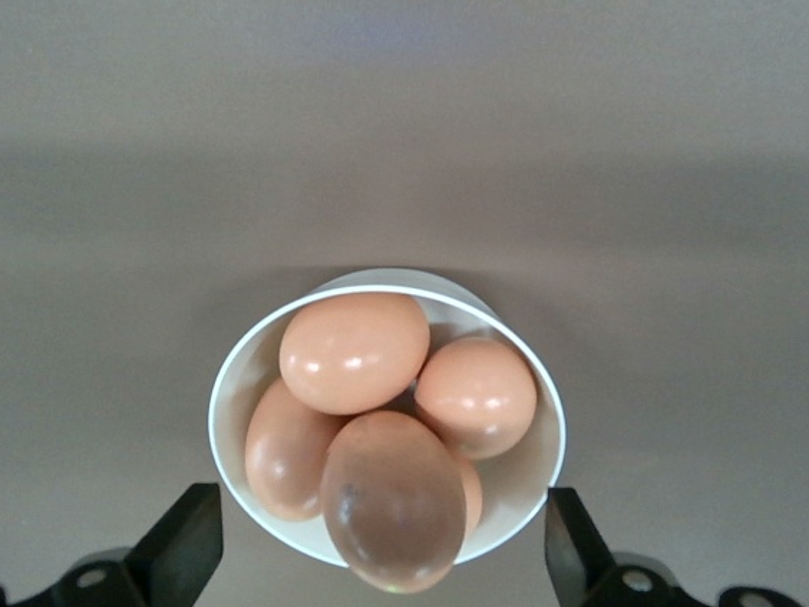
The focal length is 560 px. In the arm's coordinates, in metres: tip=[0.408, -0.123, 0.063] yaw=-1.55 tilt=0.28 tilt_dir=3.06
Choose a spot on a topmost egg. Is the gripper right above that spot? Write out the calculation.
Topmost egg: pixel (395, 498)
Going straight down, the gripper lands at: (388, 498)
Offset right in the picture ≈ 0.002 m
Offset up in the picture ≈ 0.006 m
Picture right, in the arm's axes = (cos(yaw), sin(yaw)) = (cos(-1.55), sin(-1.55)) = (0.021, -1.000)
Picture up, in the arm's axes = (-sin(yaw), cos(yaw)) = (1.000, 0.021)
Move = offset right * picture right + offset up * picture up = 0.002 * (0.021, -1.000) + 0.006 * (1.000, 0.021) = (0.006, -0.002) m
Goal = tip + move = (0.408, -0.123) + (0.006, -0.002) = (0.414, -0.125) m
Distance to move = sqrt(0.006^2 + (-0.002)^2) = 0.006 m
Lined up (within 0.02 m)? 0.006 < 0.02, so yes
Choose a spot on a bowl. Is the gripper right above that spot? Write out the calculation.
Bowl: pixel (525, 488)
Going straight down, the gripper lands at: (388, 498)
Offset right in the picture ≈ 0.046 m
Offset up in the picture ≈ -0.021 m
Picture right, in the arm's axes = (cos(yaw), sin(yaw)) = (cos(-1.55), sin(-1.55)) = (0.021, -1.000)
Picture up, in the arm's axes = (-sin(yaw), cos(yaw)) = (1.000, 0.021)
Move = offset right * picture right + offset up * picture up = 0.046 * (0.021, -1.000) + (-0.021) * (1.000, 0.021) = (-0.020, -0.046) m
Goal = tip + move = (0.408, -0.123) + (-0.020, -0.046) = (0.388, -0.169) m
Distance to move = sqrt((-0.020)^2 + (-0.046)^2) = 0.050 m
Lined up (within 0.02 m)? 0.050 >= 0.02, so no
